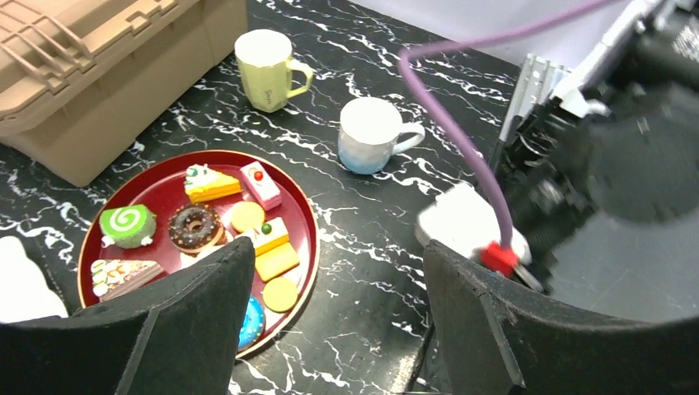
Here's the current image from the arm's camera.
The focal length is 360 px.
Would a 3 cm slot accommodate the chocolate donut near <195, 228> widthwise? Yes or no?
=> no
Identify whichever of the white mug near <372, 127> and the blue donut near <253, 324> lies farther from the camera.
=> The white mug is the farther one.
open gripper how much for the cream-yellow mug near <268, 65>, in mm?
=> It measures about 92 mm.
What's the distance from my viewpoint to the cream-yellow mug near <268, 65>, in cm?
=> Its depth is about 51.3 cm.
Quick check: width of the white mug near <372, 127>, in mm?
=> 111 mm, roughly.
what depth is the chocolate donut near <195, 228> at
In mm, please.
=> The chocolate donut near <195, 228> sits about 488 mm away.
